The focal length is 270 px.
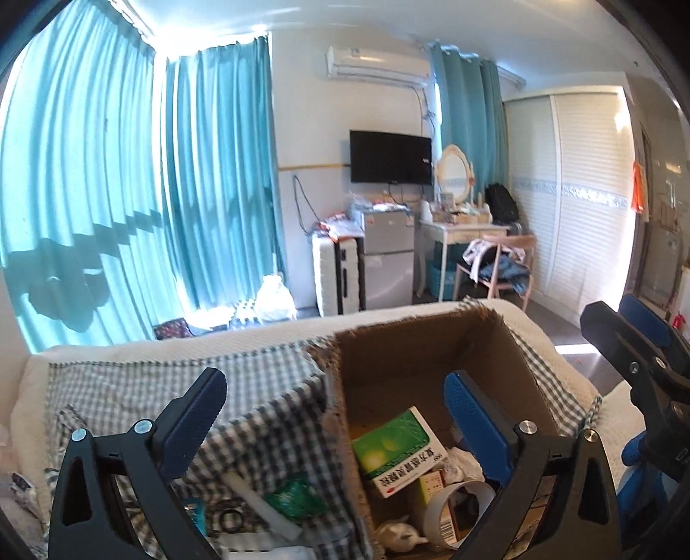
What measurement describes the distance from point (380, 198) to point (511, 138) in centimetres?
167.1

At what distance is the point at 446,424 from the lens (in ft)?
1.103

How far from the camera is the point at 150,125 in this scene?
52.80 inches

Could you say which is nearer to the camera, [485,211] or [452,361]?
[452,361]

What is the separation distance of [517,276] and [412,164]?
122.3 cm

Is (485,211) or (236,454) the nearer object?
(236,454)

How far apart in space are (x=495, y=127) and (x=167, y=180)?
3049 millimetres

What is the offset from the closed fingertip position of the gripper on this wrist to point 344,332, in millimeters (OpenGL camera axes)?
(11, -3, -143)

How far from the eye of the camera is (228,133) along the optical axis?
1694mm

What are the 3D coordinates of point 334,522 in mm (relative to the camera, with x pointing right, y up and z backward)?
(1, -283, -242)

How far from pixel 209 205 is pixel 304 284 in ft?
3.399

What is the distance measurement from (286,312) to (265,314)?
13.8 centimetres

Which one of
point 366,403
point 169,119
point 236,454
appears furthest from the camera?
point 169,119

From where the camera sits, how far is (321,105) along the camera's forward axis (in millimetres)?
1697

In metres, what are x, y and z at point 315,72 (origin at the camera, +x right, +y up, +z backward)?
(-0.144, 1.784, -1.568)

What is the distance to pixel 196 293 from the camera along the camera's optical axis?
212.6 centimetres

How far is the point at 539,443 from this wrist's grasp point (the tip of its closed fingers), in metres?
0.100

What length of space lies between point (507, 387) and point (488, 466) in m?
0.280

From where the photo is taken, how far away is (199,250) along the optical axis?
6.599 feet

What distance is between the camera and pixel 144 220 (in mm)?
1439

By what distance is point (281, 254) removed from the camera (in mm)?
2113

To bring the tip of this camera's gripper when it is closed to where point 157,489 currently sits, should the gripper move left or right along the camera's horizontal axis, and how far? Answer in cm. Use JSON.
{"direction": "left", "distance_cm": 4.2}

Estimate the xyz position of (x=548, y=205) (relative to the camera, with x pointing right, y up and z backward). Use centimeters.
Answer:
(196.9, 82.6, -174.5)

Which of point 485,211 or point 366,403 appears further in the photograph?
point 485,211

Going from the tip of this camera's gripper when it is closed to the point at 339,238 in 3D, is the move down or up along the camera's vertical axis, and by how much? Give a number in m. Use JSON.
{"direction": "up", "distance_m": 0.410}

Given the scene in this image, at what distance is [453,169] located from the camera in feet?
6.578

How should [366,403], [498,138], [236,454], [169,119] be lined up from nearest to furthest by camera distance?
[236,454] → [366,403] → [169,119] → [498,138]
